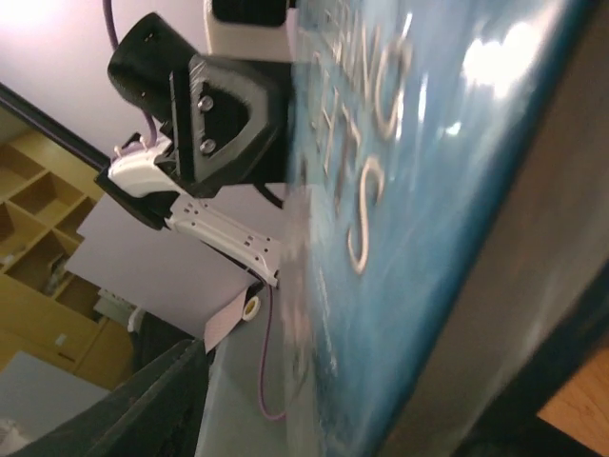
**Question:** What is the depth separation between the spot at pixel (563, 428) and the spot at pixel (142, 179), the farther of the two? (Unit: cm)
**Answer:** 13.8 centimeters

**Question:** Which is closer to where the photo was taken from, the spot at pixel (246, 79) or the spot at pixel (219, 35)?
**Answer:** the spot at pixel (246, 79)

**Question:** How far does the camera sit from the spot at pixel (39, 252)? (Unit: cm)
**Answer:** 335.0 centimeters

**Question:** I'm wondering how far the spot at pixel (142, 179) is from the spot at pixel (563, 428). (Unit: cm)
**Answer:** 48.6 centimeters

**Question:** Is it the case that the spot at pixel (67, 212) is closer to the camera than the spot at pixel (150, 288)? Yes or no?
**Answer:** no

**Question:** What's the straight distance from the spot at pixel (246, 79) over to the spot at pixel (150, 288)? (Unit: cm)
**Answer:** 102.1 centimeters

